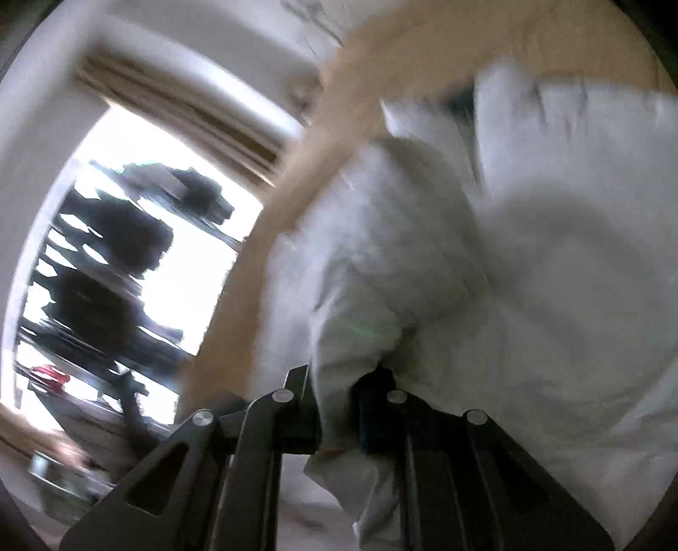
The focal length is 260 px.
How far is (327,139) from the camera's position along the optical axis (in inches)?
22.00

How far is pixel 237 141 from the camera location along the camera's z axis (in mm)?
1370

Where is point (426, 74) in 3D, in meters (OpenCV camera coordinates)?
(0.179, -0.385, 0.348)

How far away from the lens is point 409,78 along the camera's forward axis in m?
0.390

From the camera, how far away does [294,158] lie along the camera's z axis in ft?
2.268

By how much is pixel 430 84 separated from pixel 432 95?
0.051 metres

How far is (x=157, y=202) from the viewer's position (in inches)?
43.78

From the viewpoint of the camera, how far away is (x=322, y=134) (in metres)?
0.611

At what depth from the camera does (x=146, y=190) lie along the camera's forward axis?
1.067 m

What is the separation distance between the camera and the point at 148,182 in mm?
1072

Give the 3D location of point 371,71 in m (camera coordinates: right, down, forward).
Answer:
(0.120, -0.612, 0.575)

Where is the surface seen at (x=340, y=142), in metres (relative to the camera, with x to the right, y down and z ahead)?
(0.020, -0.288, 0.490)

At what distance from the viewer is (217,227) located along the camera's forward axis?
4.563ft

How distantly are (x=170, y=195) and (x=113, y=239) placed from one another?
405 mm
